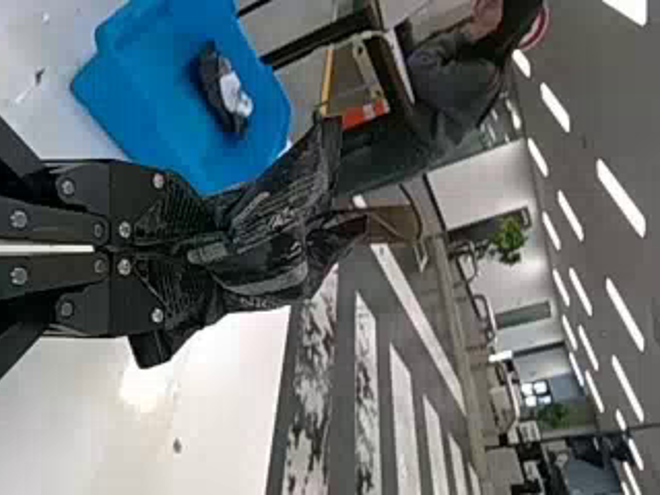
Please report the distance between the lens and the spot at pixel (153, 130). Round it.
About 0.40 m from the camera.
distance the spot at pixel (174, 166) and the spot at pixel (190, 467)
Round it.
I'd say 0.27 m.
How far does the spot at pixel (190, 467) lie from the point of view of this shot? Round it.
Somewhere near 0.39 m.
depth from camera for the spot at pixel (13, 380)
Round it.
It's about 0.29 m away.
I want to know how far the spot at pixel (69, 46) is from the camera. Round it.
Maybe 0.40 m.
Please tell me the depth of the spot at pixel (174, 166) as seen from the camera. Round it.
0.42 m, roughly.
What's the distance to the spot at pixel (617, 95) from the camera position? Round it.
It's about 4.21 m away.
what is distance of the spot at pixel (314, 456) to the camera
Round it.
2.11 m.
